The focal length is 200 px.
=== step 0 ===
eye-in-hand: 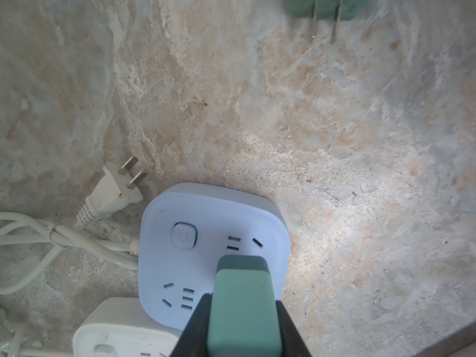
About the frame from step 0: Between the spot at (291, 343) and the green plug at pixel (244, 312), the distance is 19 millimetres.
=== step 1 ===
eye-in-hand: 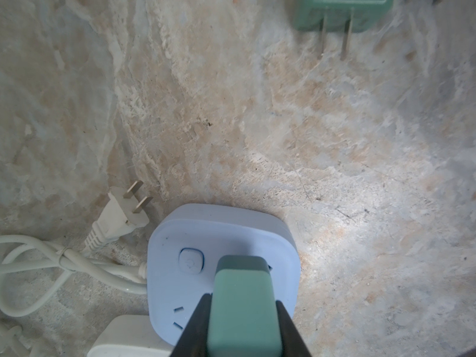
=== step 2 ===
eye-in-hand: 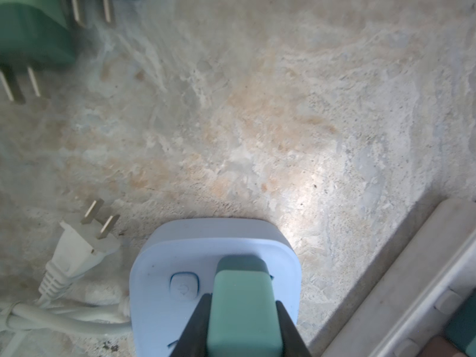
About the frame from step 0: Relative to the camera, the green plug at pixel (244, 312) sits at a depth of 73 millimetres.
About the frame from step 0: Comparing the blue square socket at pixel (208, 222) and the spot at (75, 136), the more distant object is the spot at (75, 136).
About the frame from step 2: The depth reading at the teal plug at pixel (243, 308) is 73 millimetres.
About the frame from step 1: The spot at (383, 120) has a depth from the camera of 124 millimetres.
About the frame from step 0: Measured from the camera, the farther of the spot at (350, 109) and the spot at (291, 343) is the spot at (350, 109).
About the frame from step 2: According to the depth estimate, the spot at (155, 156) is 121 millimetres from the camera.
